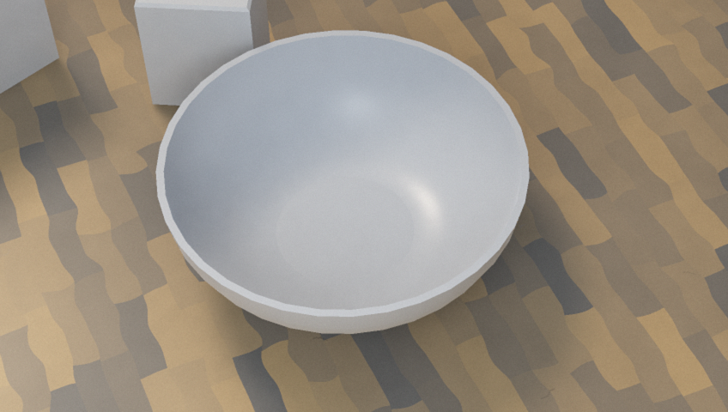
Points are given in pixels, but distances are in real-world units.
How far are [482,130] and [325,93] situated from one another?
72mm

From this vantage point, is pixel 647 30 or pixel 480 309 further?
pixel 647 30

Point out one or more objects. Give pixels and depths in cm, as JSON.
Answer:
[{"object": "bowl", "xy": [342, 180], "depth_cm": 59.8}]

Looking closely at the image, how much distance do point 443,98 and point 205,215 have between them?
0.111 m

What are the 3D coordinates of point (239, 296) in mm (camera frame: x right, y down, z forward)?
(-45, 33, 512)

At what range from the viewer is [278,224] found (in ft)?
1.915

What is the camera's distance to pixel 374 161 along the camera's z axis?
60.3cm

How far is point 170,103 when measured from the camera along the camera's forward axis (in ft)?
2.063

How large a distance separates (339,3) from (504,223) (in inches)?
6.83

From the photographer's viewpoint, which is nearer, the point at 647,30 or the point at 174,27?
the point at 174,27

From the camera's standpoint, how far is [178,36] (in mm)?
595

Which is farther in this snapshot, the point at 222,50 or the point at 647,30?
the point at 647,30

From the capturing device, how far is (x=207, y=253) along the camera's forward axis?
554mm

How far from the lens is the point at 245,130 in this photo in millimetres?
594

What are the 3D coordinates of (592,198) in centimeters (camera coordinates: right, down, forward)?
(9.7, -0.3, 59.5)

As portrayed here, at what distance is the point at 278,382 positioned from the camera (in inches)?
21.31

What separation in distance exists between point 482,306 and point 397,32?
0.158m

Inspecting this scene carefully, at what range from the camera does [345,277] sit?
0.567m
